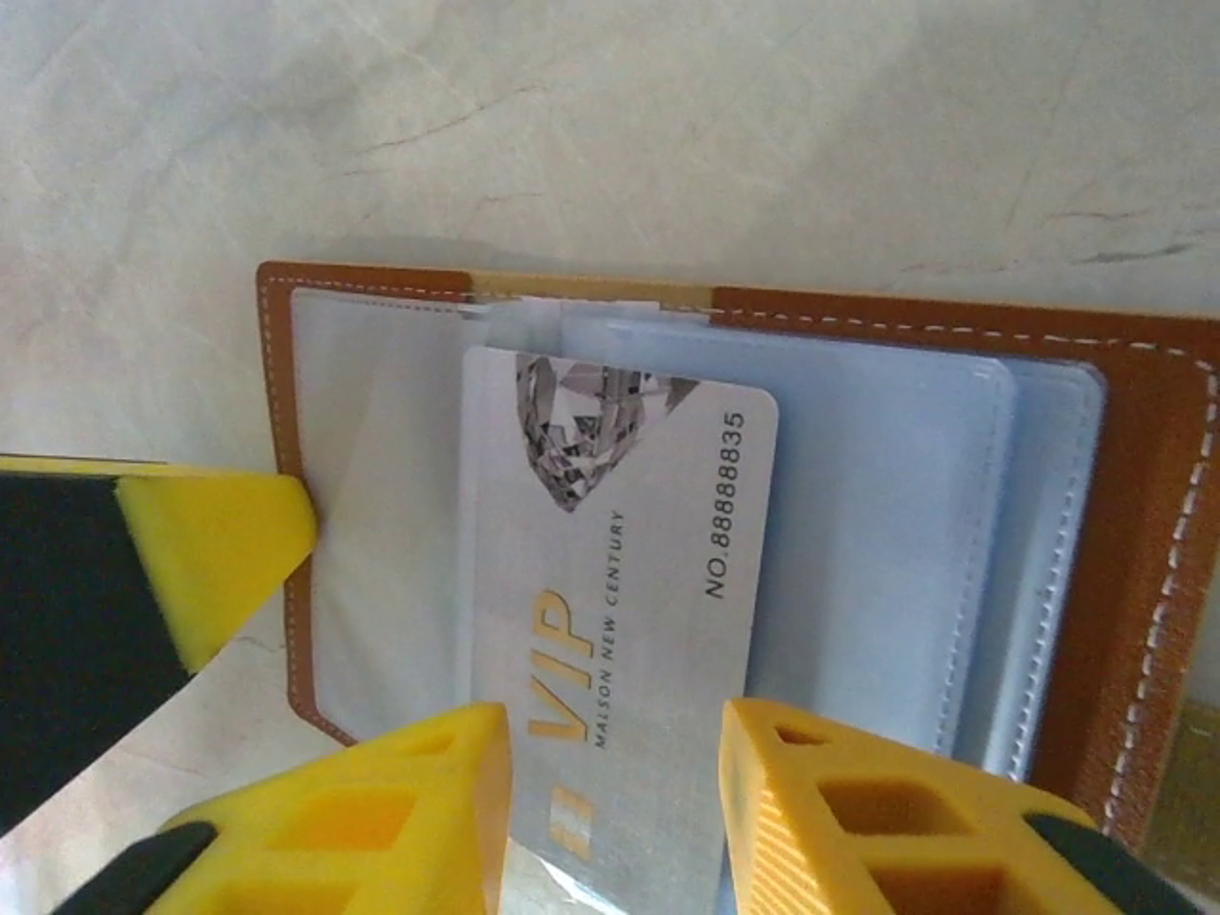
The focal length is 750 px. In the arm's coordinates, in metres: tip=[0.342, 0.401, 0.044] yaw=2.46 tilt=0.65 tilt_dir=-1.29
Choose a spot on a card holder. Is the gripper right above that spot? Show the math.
Card holder: at (1129, 574)
Spot straight below the gripper: (678, 692)
Offset right in the picture ≈ 0.052 m
Offset up in the picture ≈ 0.024 m
Picture right, in the arm's axes = (cos(yaw), sin(yaw)) = (cos(2.46), sin(2.46)) = (-0.777, 0.630)
Picture up, in the arm's axes = (-sin(yaw), cos(yaw)) = (-0.630, -0.777)
Move = offset right × picture right + offset up × picture up = 0.052 × (-0.777, 0.630) + 0.024 × (-0.630, -0.777) = (-0.056, 0.014) m
New position = tip + move = (0.342, 0.401) + (-0.056, 0.014) = (0.286, 0.415) m
Length of the move = √((-0.056)² + 0.014²) = 0.058 m
Lined up (within 0.02 m)? 0.058 ≥ 0.02, so no
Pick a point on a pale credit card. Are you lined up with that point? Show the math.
Pale credit card: at (614, 610)
Spot straight below the gripper: (678, 692)
Offset right in the picture ≈ -0.010 m
Offset up in the picture ≈ 0.011 m
Picture right, in the arm's axes = (cos(yaw), sin(yaw)) = (cos(2.46), sin(2.46)) = (-0.777, 0.630)
Picture up, in the arm's axes = (-sin(yaw), cos(yaw)) = (-0.630, -0.777)
Move = offset right × picture right + offset up × picture up = -0.010 × (-0.777, 0.630) + 0.011 × (-0.630, -0.777) = (0.001, -0.015) m
New position = tip + move = (0.342, 0.401) + (0.001, -0.015) = (0.343, 0.386) m
Length of the move = √(0.001² + (-0.015)²) = 0.015 m
Lined up (within 0.02 m)? 0.015 < 0.02, so yes
